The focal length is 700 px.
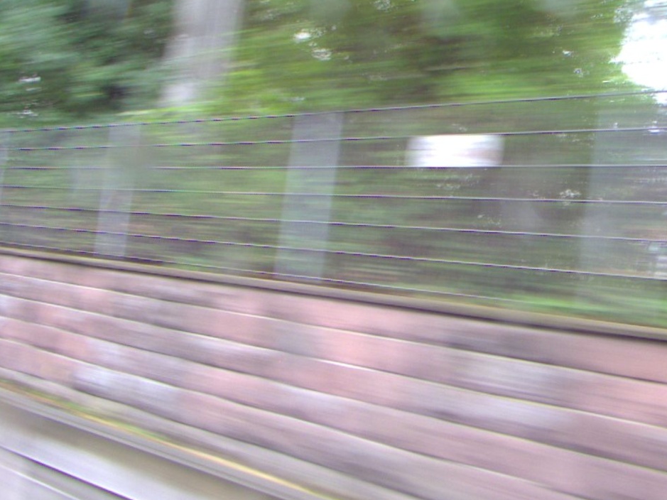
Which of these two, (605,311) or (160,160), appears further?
(160,160)

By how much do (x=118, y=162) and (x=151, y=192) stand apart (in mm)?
564

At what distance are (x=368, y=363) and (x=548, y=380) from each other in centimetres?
134

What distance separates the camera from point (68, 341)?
7.30m

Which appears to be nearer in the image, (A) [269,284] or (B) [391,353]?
(B) [391,353]

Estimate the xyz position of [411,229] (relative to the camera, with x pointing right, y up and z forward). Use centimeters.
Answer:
(59, 14, 530)

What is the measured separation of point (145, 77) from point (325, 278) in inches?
146

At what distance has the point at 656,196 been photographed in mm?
4023

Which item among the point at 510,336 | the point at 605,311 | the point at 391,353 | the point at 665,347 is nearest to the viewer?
the point at 665,347

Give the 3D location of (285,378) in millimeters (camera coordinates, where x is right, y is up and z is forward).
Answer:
(-332, -907, 5209)

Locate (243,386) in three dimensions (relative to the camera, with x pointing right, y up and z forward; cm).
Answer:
(-67, -101, 551)

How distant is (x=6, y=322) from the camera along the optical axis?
8180 millimetres

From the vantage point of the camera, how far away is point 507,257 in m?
4.24

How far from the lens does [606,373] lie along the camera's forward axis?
3570mm

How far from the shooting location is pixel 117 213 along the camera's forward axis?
711 centimetres

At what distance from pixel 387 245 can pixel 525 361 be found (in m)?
1.51

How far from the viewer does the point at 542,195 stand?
467 centimetres

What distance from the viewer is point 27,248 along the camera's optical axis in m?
8.05

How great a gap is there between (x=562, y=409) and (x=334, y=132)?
2832mm

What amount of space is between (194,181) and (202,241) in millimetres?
509

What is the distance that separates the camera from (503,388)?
4.01 metres

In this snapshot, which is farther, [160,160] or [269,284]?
[160,160]

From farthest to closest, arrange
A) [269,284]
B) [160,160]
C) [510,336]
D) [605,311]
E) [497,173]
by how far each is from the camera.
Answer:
[160,160]
[269,284]
[497,173]
[510,336]
[605,311]
